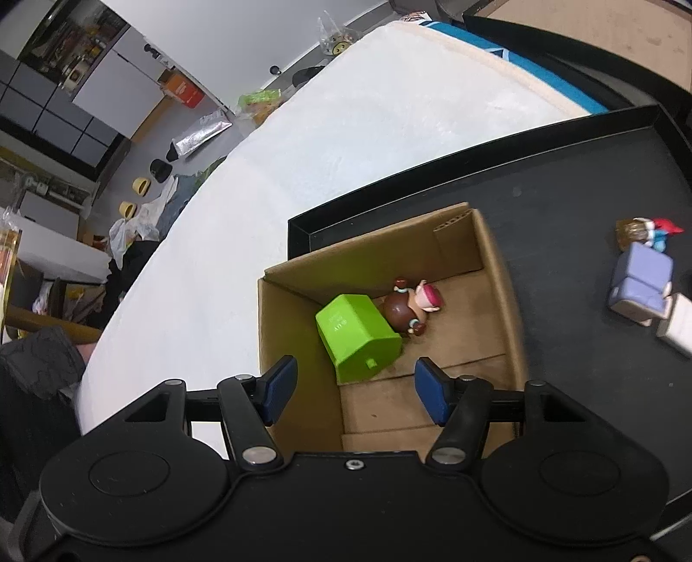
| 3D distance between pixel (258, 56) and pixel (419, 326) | 139.0 cm |
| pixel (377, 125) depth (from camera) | 35.0 cm |
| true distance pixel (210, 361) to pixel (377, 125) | 35.4 cm |
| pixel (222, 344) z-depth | 36.6 cm |
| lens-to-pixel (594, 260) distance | 21.2 cm |
